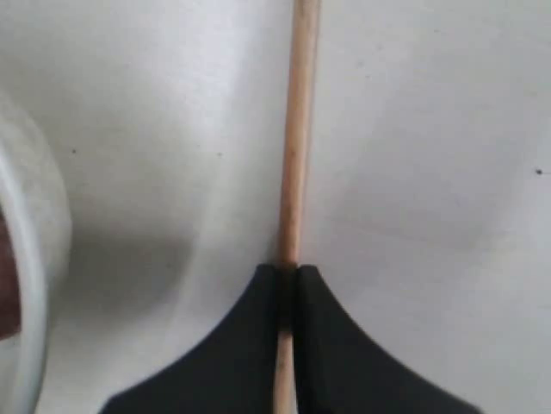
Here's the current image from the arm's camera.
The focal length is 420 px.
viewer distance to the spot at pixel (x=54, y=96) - 11.7 cm
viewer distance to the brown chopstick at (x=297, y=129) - 11.5 cm
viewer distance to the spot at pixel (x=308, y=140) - 11.7 cm
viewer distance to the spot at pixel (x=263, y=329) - 8.2 cm
